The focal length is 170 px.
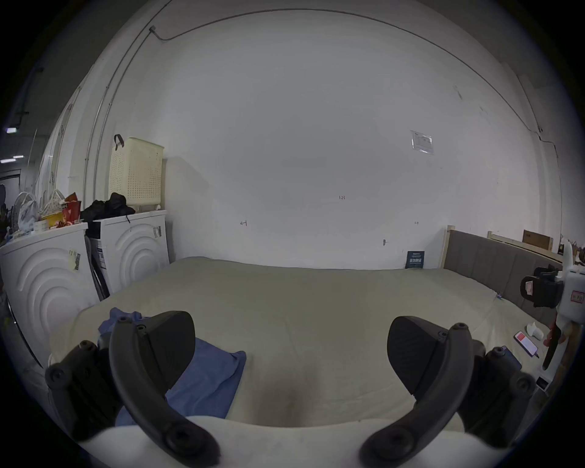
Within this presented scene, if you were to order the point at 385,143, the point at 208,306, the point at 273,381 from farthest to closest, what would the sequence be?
the point at 385,143
the point at 208,306
the point at 273,381

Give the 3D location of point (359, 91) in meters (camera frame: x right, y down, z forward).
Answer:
(0.497, -1.062, 0.933)

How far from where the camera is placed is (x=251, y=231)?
3.779 ft

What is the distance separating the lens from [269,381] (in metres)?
0.307

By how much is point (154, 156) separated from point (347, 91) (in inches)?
58.76

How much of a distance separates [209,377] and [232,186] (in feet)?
3.540

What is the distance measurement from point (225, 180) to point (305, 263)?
2.610 feet

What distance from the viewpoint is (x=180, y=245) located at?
1.202 m

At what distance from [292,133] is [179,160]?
0.888 meters

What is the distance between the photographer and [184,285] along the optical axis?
2.365 ft

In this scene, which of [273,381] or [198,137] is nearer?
[273,381]

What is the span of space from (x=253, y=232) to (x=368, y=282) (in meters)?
0.794

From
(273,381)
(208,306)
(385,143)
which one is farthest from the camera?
(385,143)

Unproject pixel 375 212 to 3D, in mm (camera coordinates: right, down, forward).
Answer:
(562, -152, 1095)

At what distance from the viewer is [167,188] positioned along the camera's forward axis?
112.7 centimetres

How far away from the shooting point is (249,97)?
38.40 inches

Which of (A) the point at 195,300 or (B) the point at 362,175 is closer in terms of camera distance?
(A) the point at 195,300

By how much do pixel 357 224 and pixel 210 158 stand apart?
1128 millimetres

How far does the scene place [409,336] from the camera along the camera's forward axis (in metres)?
0.061

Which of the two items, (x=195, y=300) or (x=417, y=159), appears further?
(x=417, y=159)

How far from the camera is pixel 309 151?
104.3 centimetres

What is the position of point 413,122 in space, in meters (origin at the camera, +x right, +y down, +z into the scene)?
(0.948, -0.881, 0.950)

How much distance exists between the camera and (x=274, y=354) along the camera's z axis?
0.399 meters
